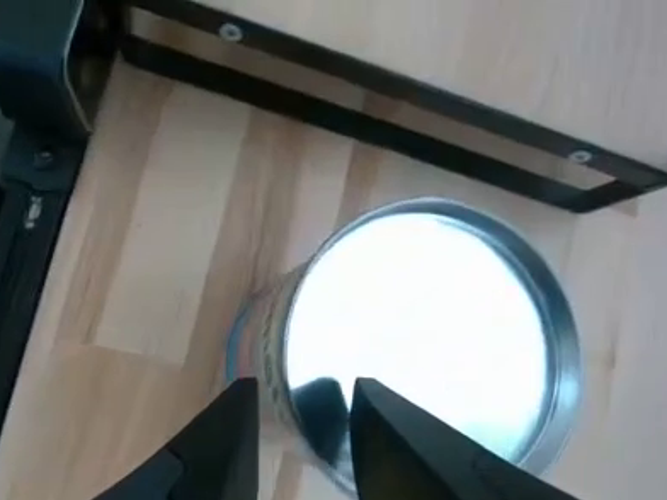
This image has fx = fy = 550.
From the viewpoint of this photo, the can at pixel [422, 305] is 11 cm away.
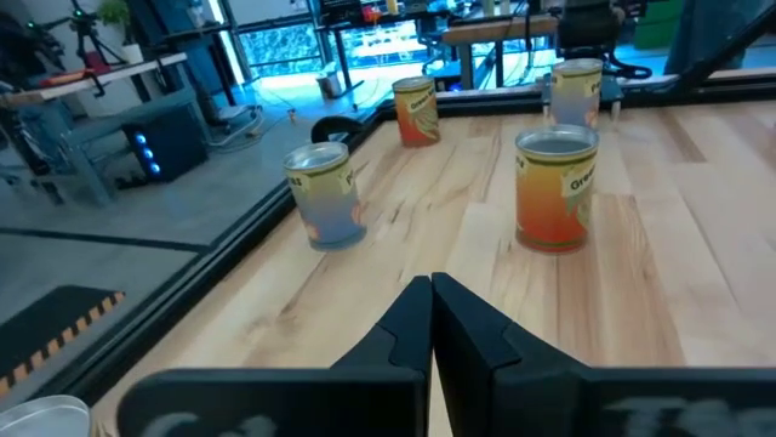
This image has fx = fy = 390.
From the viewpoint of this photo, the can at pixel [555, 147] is 32 cm away.
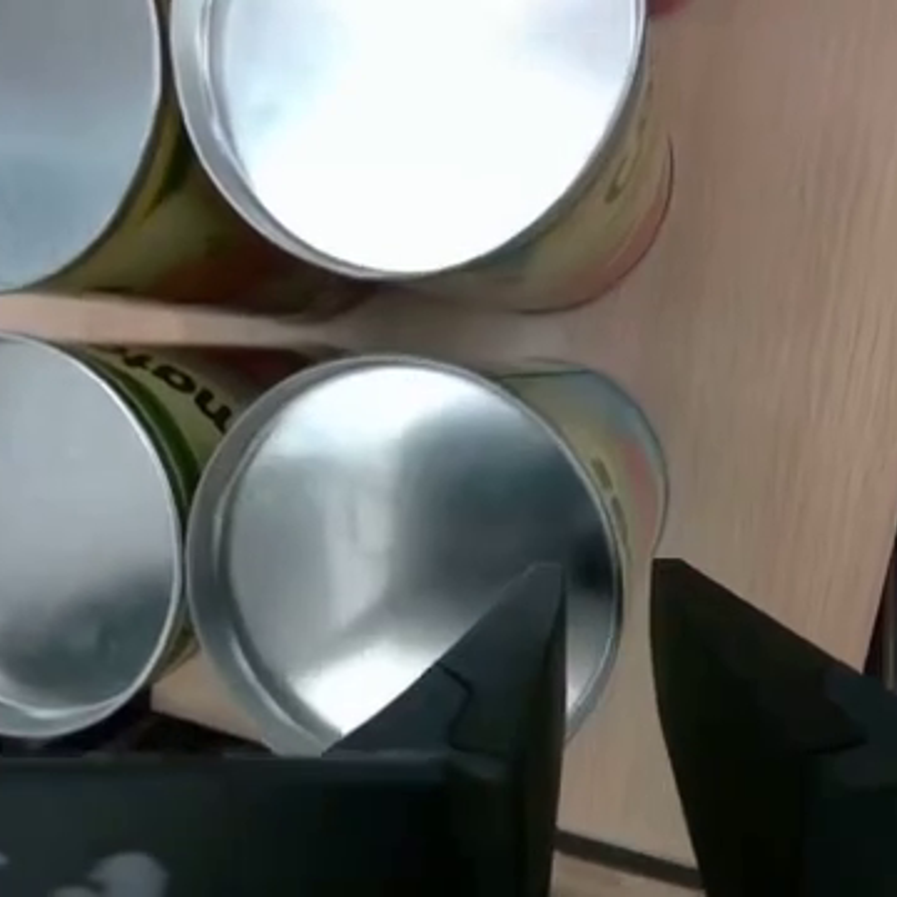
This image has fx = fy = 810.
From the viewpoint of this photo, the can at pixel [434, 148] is 11 cm away.
